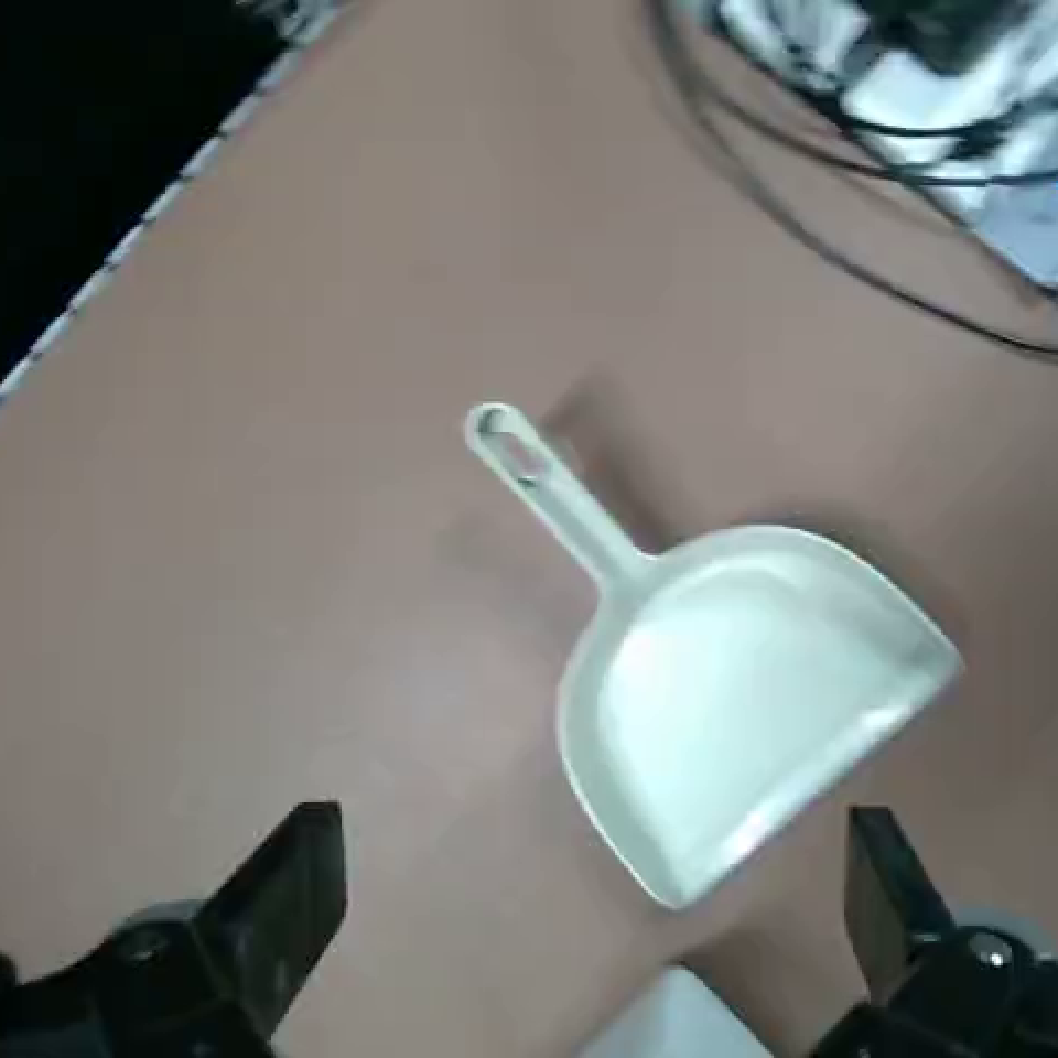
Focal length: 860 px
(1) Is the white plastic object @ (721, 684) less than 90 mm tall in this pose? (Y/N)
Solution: Y
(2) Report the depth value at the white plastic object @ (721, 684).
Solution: 530 mm.
